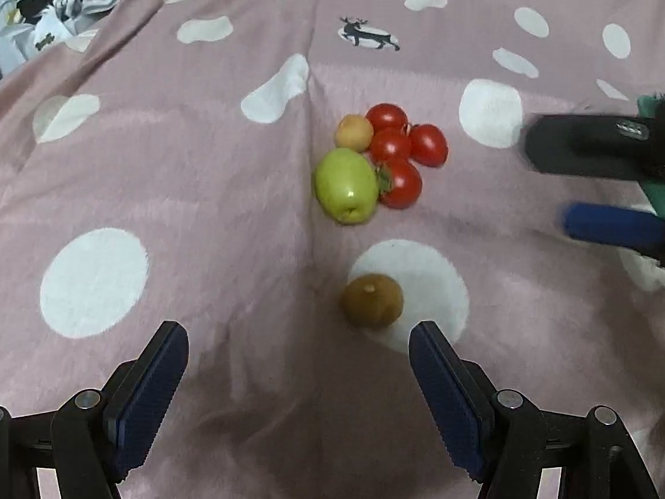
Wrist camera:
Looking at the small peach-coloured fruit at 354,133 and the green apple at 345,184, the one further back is the small peach-coloured fruit.
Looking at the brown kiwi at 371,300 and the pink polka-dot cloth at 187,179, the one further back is the pink polka-dot cloth.
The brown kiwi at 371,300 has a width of 0.029 metres.
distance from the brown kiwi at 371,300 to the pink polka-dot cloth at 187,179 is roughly 0.136 metres
